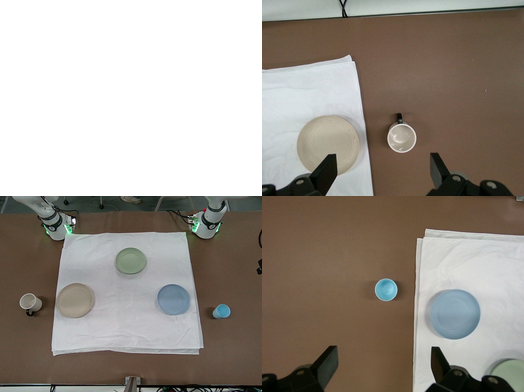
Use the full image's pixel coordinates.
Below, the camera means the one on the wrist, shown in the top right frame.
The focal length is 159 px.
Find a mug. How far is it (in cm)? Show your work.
Position in the image: (402, 138)
Edges: (391, 126), (411, 149)
Span in the image = √((411 - 391)² + (149 - 126)²) = 30 px
Actual span ≈ 10.2 cm
Distance = focal length · actual span / span in the image = 159 · 10.2 / 30 = 54.1 cm
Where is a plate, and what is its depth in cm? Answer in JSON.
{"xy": [328, 144], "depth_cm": 58.3}
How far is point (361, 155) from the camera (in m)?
0.592
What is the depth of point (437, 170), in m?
0.124
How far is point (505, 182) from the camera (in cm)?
61.5
